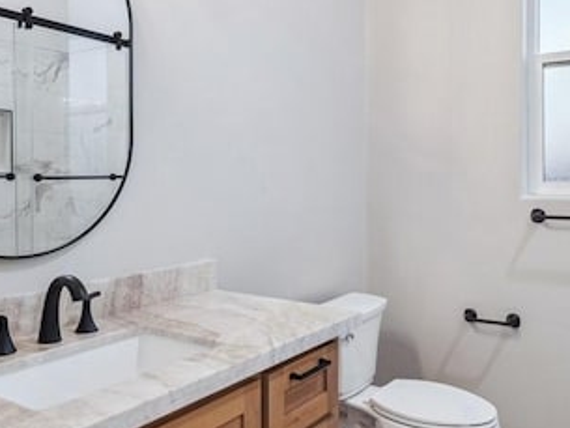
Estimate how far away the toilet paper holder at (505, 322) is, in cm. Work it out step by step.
Edges: (463, 315), (521, 322)
True span ~ 24.1 cm
Apparent span = sqrt((521 - 463)**2 + (322 - 315)**2) = 58 px
Focal length ~ 560 px
Depth = focal length * true span / apparent span = 560 * 24.1 / 58 = 232.7 cm
